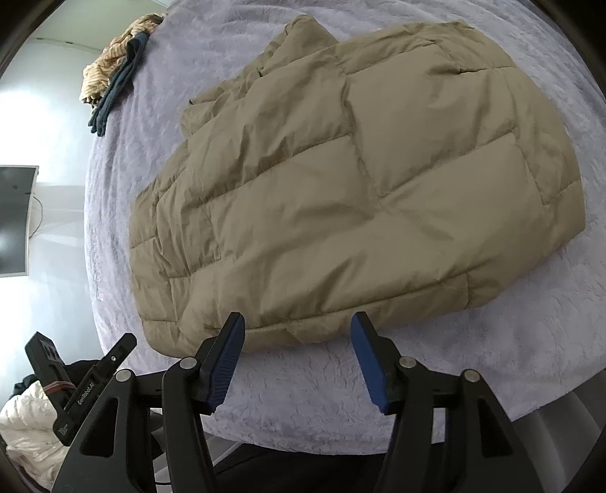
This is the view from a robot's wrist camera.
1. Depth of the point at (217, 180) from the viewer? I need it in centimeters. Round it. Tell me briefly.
The point at (217, 180) lies at roughly 18 cm from the camera.
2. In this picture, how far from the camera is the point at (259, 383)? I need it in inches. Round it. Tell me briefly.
Looking through the camera, the point at (259, 383) is about 10 in away.
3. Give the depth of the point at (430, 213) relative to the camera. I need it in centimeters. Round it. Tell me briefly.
From where the picture was taken, the point at (430, 213) is about 11 cm away.
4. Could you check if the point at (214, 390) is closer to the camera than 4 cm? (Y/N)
N
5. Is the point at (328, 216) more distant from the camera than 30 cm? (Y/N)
N
